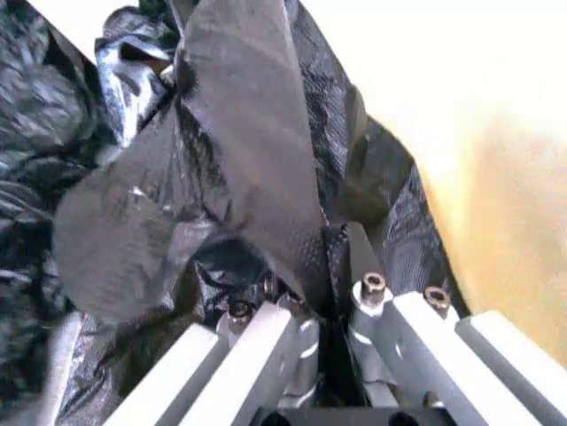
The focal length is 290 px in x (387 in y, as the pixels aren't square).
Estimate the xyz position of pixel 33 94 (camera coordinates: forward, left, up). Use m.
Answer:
(0.581, 0.508, 0.187)

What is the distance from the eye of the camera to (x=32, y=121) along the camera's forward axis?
1.915 feet

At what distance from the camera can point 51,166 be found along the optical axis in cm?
62.0

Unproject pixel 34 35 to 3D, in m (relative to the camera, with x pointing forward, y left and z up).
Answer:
(0.576, 0.500, 0.275)

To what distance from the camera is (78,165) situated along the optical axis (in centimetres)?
65.2

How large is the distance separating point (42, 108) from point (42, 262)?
0.791ft

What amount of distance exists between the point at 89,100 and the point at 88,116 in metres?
0.027

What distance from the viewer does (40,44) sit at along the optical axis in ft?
1.902

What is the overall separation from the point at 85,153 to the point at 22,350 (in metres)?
0.323

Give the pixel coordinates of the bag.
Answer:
[221, 169]

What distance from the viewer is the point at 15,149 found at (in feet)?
1.908

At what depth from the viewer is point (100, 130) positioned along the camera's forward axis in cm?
66.6

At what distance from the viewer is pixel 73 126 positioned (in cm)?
61.9

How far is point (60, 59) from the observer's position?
59.8 cm

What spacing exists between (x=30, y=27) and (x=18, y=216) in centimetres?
28.9
